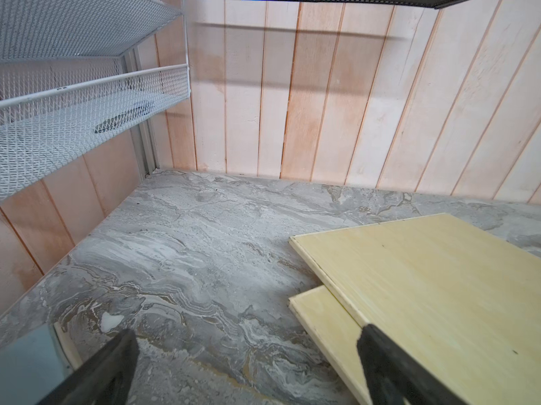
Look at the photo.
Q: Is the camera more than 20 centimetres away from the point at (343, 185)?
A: yes
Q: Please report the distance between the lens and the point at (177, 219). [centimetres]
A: 32.9 centimetres
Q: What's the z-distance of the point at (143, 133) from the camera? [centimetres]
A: 42.9 centimetres
